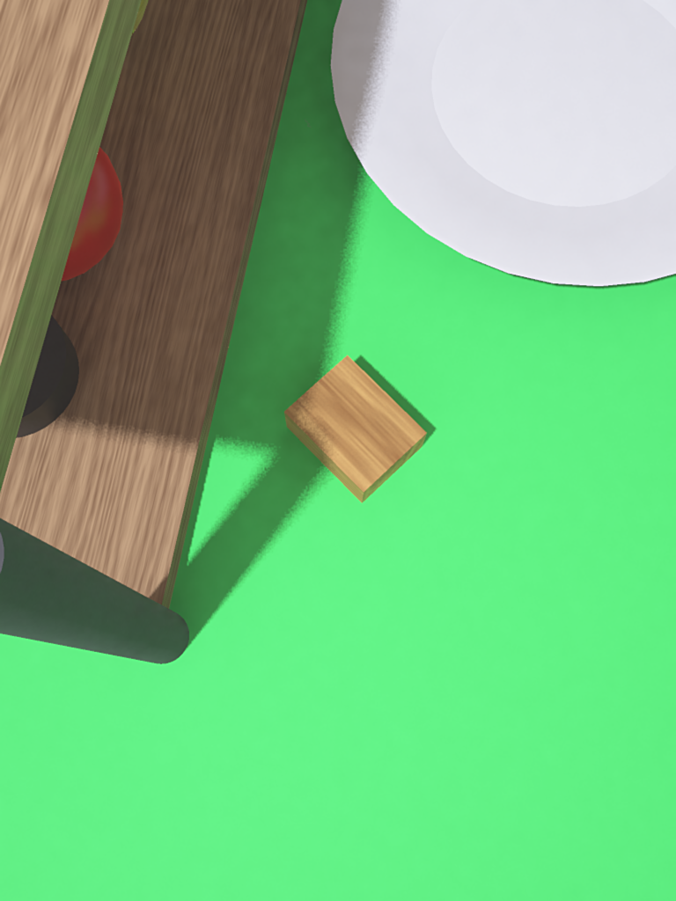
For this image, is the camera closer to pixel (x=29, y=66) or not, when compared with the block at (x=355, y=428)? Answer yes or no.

yes

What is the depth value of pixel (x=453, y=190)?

0.406 metres

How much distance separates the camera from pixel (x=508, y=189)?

0.413 metres

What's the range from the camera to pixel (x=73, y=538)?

0.357 metres

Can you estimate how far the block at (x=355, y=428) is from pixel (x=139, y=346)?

0.098 metres

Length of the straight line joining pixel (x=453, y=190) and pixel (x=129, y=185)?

0.145 metres

